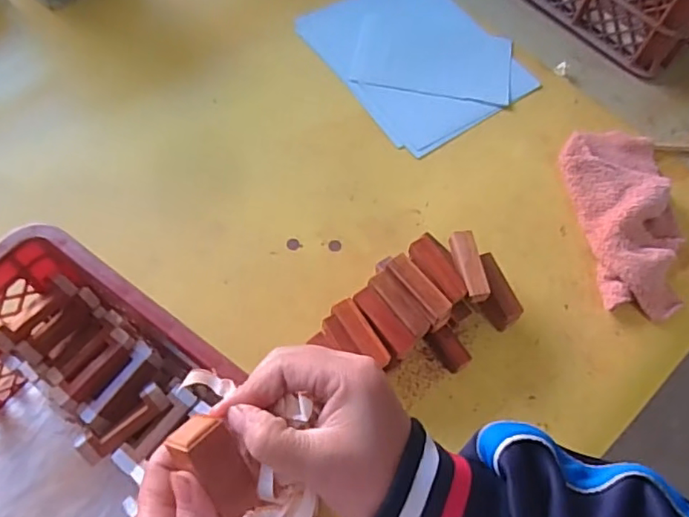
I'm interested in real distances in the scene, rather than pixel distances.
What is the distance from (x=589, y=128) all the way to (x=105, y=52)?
681 millimetres

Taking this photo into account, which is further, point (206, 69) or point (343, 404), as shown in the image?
point (206, 69)

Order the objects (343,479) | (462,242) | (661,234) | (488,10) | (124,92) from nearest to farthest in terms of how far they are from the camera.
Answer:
(343,479) < (462,242) < (661,234) < (124,92) < (488,10)

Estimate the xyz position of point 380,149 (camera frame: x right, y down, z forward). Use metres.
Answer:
(0.047, -0.143, 0.745)

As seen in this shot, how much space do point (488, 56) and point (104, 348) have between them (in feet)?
2.139

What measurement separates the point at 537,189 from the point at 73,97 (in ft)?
2.058

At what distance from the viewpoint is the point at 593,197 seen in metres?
0.705

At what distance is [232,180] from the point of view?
0.717m

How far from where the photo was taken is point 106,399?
1.540ft

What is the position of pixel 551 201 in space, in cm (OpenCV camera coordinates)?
(26.0, -7.1, 71.7)

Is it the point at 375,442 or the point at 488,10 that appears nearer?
the point at 375,442

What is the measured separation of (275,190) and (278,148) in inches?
2.51

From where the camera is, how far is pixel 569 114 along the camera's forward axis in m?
0.787

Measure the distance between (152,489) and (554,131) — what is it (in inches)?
26.95

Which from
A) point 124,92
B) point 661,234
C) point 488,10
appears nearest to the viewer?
point 661,234

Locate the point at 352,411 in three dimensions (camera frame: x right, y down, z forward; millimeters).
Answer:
(3, 70, 259)

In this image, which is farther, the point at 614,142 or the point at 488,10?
the point at 488,10

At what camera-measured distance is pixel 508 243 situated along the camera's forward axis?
689 millimetres

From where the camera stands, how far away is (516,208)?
71.4cm

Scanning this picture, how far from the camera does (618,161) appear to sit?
73.6 centimetres

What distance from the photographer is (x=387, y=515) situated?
0.256 m

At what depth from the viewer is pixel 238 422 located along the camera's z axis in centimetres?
26.5

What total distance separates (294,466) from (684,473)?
1.388 meters
